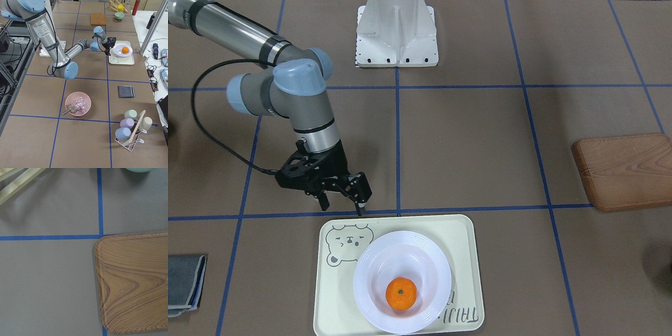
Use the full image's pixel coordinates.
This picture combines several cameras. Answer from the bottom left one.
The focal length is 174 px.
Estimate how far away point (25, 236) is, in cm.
40.3
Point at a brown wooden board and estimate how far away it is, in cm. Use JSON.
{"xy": [142, 284], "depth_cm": 38.3}
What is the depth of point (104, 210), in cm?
40.8
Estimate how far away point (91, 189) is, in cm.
41.3
